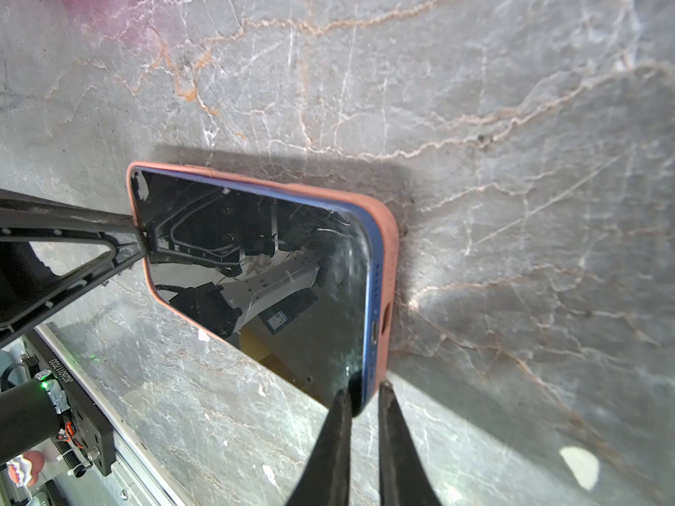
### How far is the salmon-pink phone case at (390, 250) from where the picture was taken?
8.9 cm

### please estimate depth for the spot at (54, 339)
37.2 cm

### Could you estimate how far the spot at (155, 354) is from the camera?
22.2 cm

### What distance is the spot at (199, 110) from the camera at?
13.3 cm

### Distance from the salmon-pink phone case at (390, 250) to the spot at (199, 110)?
10.8 cm

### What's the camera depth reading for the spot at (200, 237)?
13.2 cm

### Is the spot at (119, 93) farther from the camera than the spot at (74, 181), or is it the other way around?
the spot at (74, 181)

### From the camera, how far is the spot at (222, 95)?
12.3 cm

